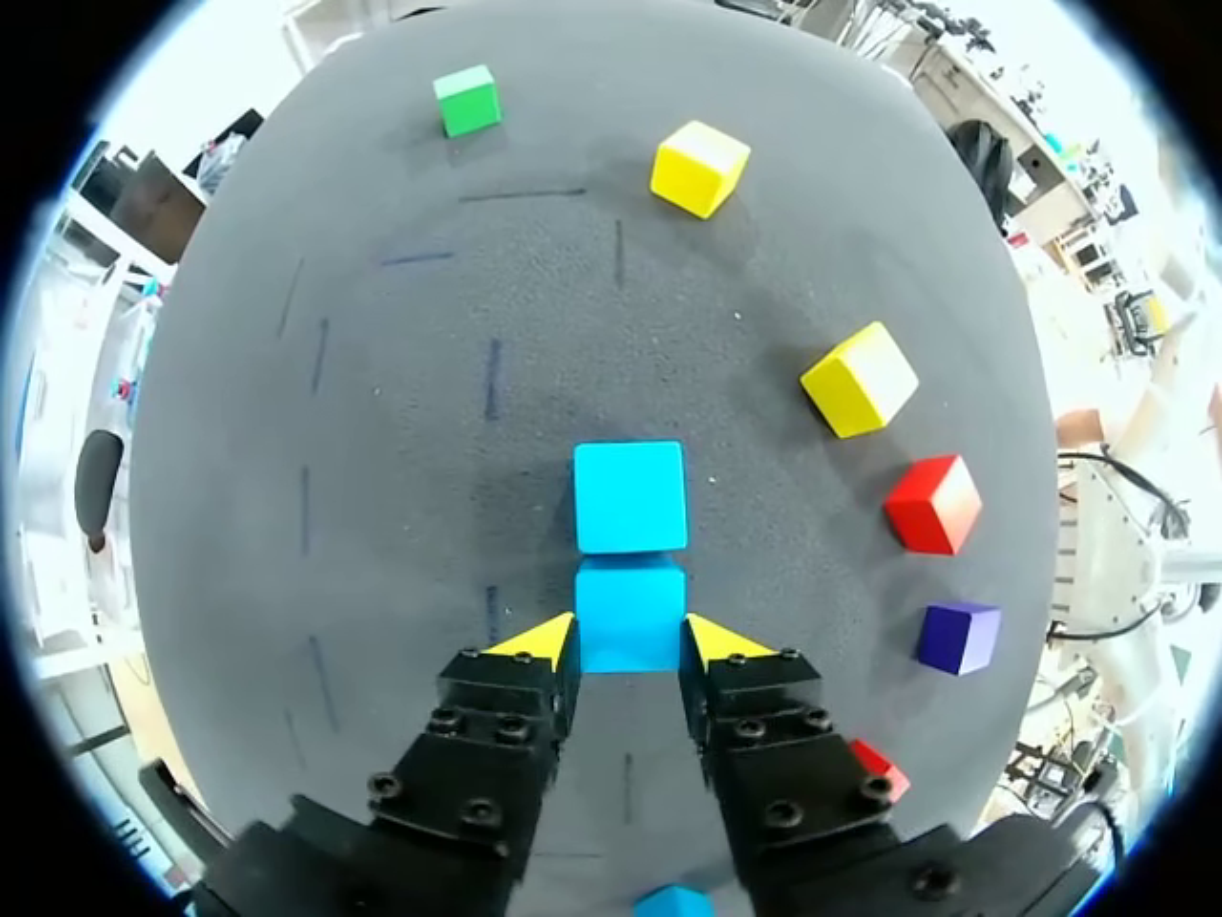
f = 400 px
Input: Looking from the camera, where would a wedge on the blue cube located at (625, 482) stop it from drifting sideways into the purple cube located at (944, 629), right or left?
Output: right
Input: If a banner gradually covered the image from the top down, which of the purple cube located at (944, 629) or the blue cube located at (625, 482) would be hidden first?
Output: the blue cube
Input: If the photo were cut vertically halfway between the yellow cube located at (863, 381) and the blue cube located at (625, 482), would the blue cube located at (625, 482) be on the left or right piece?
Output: left
